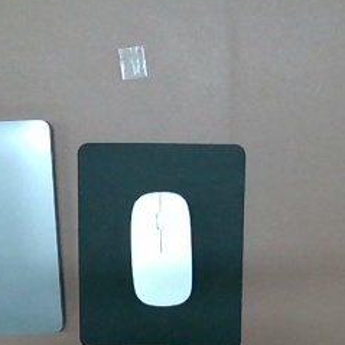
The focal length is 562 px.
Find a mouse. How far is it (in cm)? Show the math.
Position in the image: (165, 246)
Edges: (161, 192), (161, 306)
Size in the image = 306 - 192 = 114 px
Physical size ≈ 11.0 cm
Depth = focal length · physical size / size in the image = 562 · 11.0 / 114 = 54.2 cm
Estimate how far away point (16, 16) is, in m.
0.529
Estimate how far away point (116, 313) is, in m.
0.564
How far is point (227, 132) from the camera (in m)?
0.539
